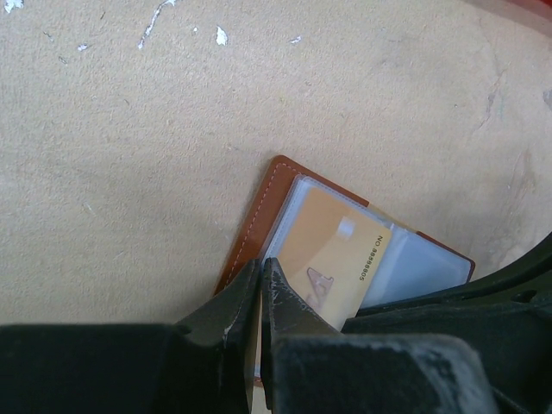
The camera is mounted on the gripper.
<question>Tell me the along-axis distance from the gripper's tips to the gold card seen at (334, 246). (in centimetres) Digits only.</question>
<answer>1.6</answer>
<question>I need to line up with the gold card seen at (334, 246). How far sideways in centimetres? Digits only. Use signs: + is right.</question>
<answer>3.5</answer>
